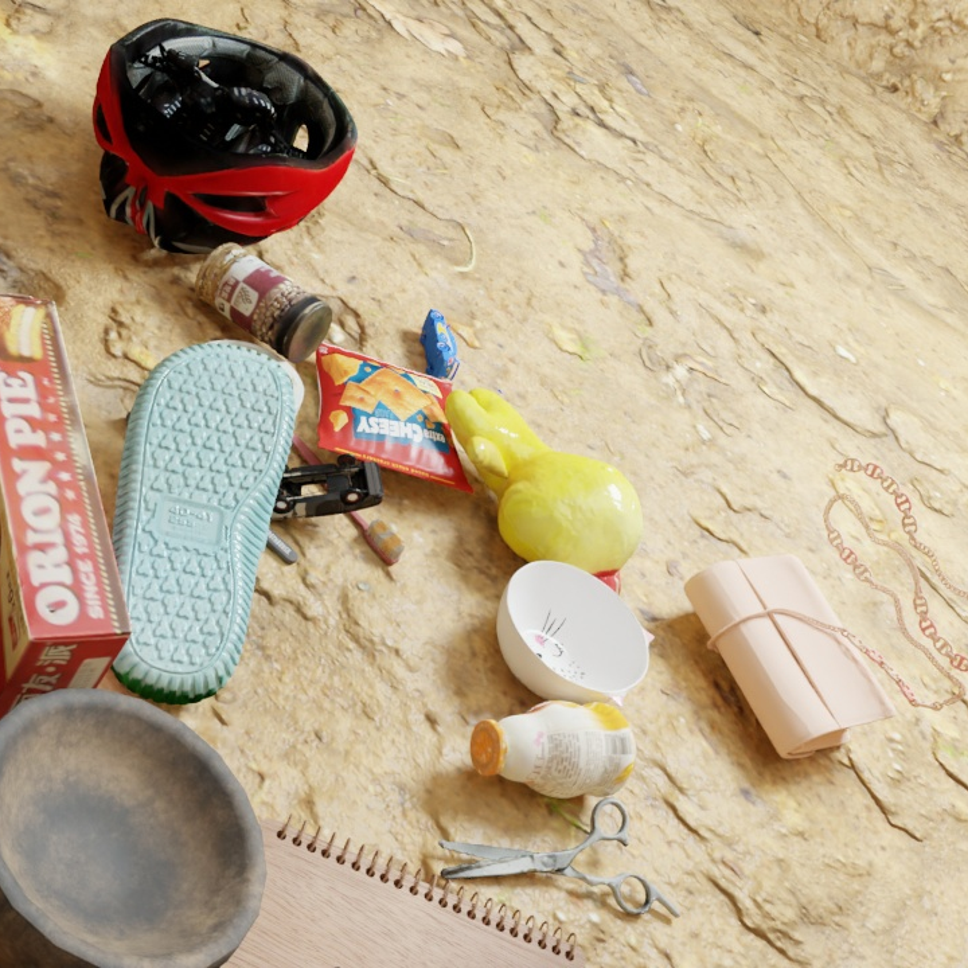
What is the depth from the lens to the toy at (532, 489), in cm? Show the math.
Edge pixels: (444, 410), (642, 536)
Actual span parallel to the image plane ≈ 18.6 cm
Span in the image = √((642 − 444)² + (536 − 410)²) = 235 px
Focal length ≈ 1230 px
Depth = focal length × actual span / span in the image = 1230 × 18.6 / 235 = 97.4 cm
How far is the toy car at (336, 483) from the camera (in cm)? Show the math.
Edge pixels: (276, 496), (383, 488)
Actual span parallel to the image plane ≈ 7.9 cm
Span in the image = √((383 − 276)² + (496 − 488)²) = 107 px
Depth = focal length × actual span / span in the image = 1230 × 7.9 / 107 = 90.8 cm
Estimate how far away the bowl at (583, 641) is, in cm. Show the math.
Edge pixels: (496, 636), (653, 636)
Actual span parallel to the image plane ≈ 11.3 cm
Span in the image = 653 − 496 = 157 px
Depth = focal length × actual span / span in the image = 1230 × 11.3 / 157 = 88.5 cm
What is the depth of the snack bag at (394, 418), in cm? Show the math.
Edge pixels: (316, 350), (472, 490)
Actual span parallel to the image plane ≈ 17.0 cm
Span in the image = √((472 − 316)² + (490 − 350)²) = 210 px
Depth = focal length × actual span / span in the image = 1230 × 17.0 / 210 = 99.6 cm
